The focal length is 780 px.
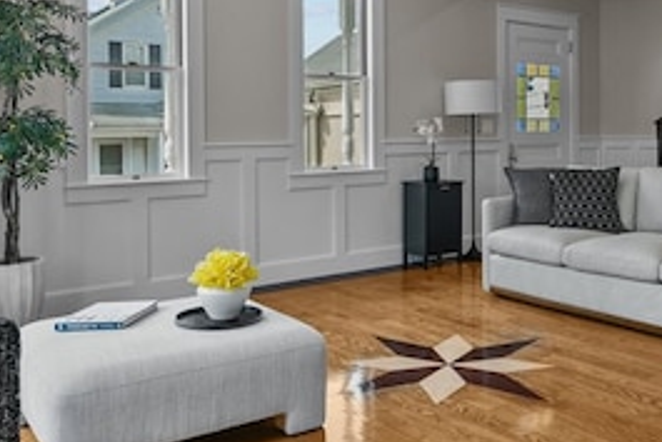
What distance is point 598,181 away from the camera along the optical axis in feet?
15.8

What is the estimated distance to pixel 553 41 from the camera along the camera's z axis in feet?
23.3

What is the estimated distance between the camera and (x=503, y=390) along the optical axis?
132 inches

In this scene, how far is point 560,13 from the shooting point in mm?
7063

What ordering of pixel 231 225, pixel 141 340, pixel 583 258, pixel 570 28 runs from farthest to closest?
1. pixel 570 28
2. pixel 231 225
3. pixel 583 258
4. pixel 141 340

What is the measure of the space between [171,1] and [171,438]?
3257mm

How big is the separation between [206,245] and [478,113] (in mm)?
2344

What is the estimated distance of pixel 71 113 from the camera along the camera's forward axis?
4.89 metres

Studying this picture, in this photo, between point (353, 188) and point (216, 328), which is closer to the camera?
point (216, 328)

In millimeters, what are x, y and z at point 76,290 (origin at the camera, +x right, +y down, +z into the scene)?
(-1462, 377, 5031)

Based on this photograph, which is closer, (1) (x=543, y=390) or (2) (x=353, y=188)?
(1) (x=543, y=390)

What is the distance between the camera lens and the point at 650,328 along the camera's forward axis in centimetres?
406

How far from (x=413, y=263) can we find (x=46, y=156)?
302 centimetres

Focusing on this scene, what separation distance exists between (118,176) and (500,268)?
2468mm

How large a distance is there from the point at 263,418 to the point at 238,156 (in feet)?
9.04

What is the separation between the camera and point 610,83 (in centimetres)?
742

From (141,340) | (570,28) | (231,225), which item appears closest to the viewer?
(141,340)

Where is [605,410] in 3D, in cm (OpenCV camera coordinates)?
(109, 74, 306)

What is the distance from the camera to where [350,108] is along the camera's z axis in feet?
19.8

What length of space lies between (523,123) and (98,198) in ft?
12.4

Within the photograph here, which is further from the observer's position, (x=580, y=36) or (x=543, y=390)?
(x=580, y=36)

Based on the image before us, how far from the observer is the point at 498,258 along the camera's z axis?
4.97m

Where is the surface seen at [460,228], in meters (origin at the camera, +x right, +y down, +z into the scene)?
(1.06, 0.05, 6.28)
